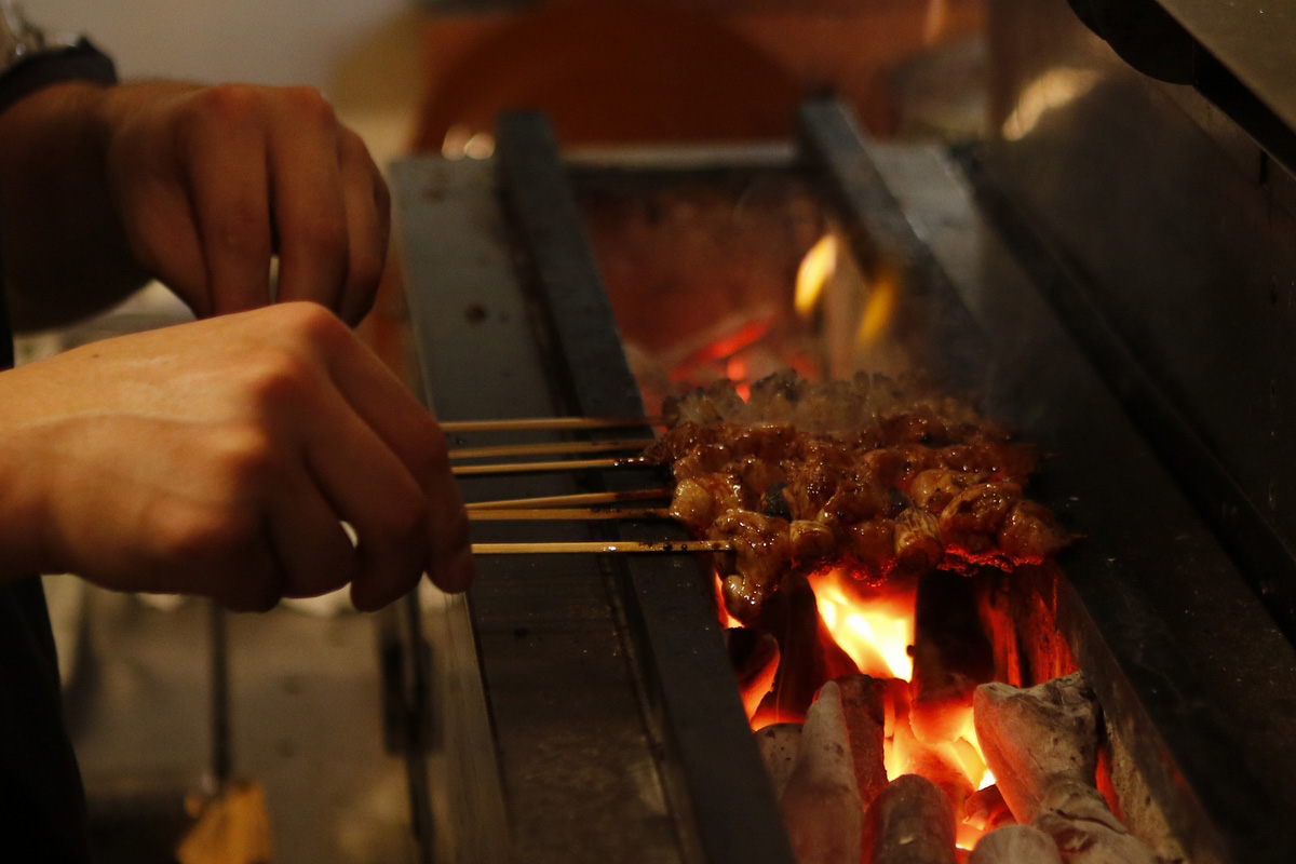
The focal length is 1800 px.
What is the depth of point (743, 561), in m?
0.534
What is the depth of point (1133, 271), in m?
0.610
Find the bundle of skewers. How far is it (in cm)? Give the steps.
Position in the image: (796, 482)
Endpoints: (459, 472), (1070, 534)
Size in the image = √((1070 - 459)² + (534 - 472)²) = 614 px
Physical size ≈ 19.3 cm
Distance = focal length · physical size / size in the image = 1800 · 19.3 / 614 = 56.6 cm
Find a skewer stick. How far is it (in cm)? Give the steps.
Position in the image: (603, 545)
Endpoints: (473, 548), (732, 545)
Size in the image = √((732 - 473)² + (548 - 545)²) = 259 px
Physical size ≈ 7.7 cm
Distance = focal length · physical size / size in the image = 1800 · 7.7 / 259 = 53.5 cm
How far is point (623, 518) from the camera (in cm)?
55.6
